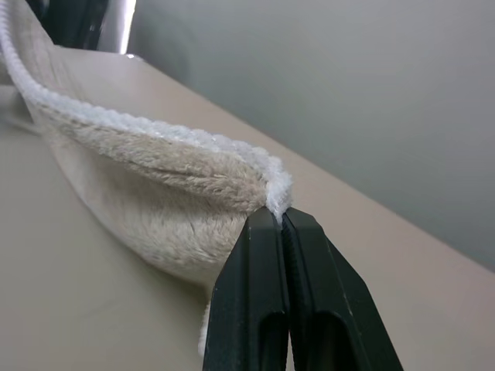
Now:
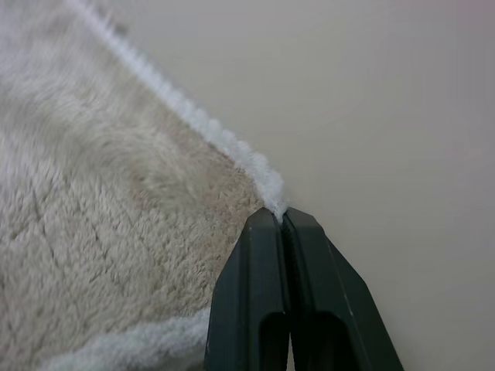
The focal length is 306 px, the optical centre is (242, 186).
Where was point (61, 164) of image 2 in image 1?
out of view
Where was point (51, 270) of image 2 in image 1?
out of view
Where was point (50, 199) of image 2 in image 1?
out of view
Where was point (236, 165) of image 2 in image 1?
moved
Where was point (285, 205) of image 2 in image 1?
moved
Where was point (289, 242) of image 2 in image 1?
on the gripper
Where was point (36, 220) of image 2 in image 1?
out of view
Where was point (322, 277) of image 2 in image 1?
on the gripper
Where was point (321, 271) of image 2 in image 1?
on the gripper
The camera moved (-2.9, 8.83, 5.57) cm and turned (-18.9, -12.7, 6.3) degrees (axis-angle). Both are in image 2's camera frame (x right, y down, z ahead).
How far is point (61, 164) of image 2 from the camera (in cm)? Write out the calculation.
Match in image 1: out of view, so can't triangulate
Depth by eye ≈ 10.0 cm
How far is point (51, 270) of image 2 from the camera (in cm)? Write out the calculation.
Match in image 1: out of view, so can't triangulate
Depth by eye ≈ 8.3 cm
